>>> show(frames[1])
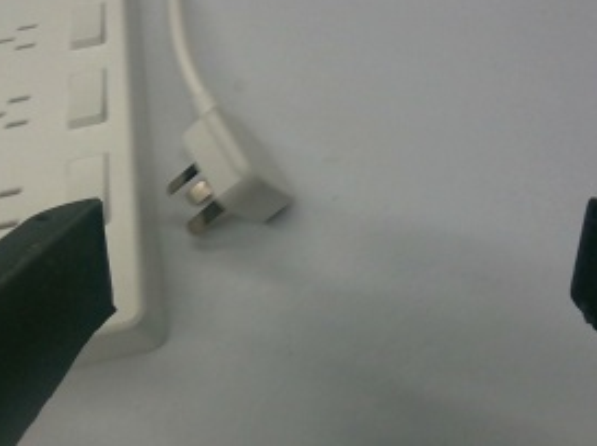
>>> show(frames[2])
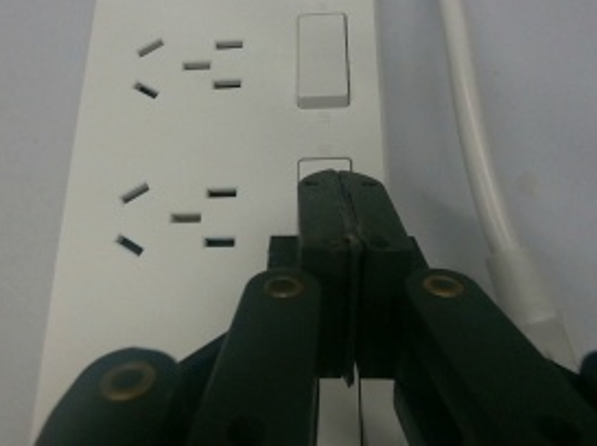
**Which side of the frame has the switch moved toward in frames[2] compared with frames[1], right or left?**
right

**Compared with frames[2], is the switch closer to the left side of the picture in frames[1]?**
yes

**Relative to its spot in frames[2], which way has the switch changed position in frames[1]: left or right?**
left

